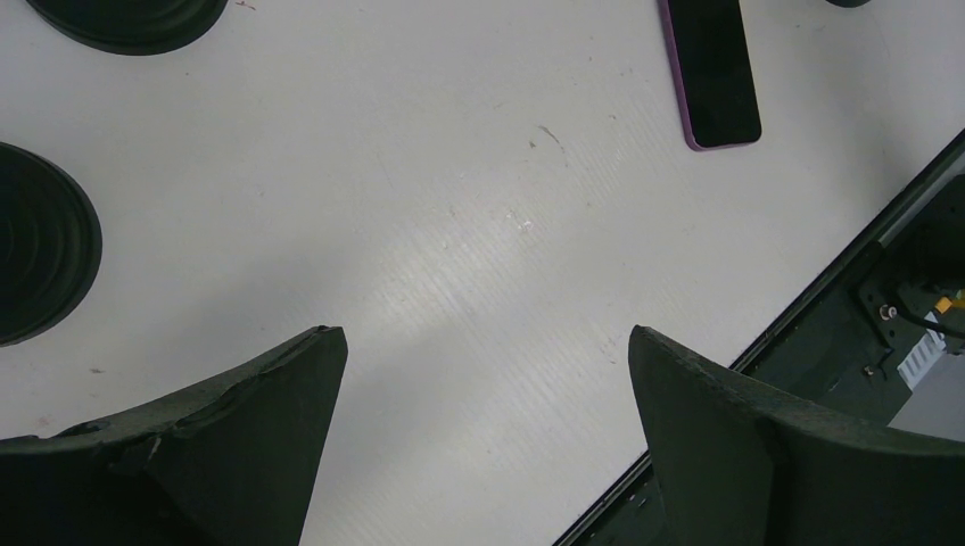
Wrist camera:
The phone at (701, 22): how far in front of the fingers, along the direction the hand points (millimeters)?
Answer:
332 mm.
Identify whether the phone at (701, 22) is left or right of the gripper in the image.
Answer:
Right.
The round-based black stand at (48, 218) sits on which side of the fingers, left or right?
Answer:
Left.
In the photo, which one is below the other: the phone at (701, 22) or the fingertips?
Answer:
The fingertips.
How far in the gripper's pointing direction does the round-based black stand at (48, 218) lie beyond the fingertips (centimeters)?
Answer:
11.3 cm.
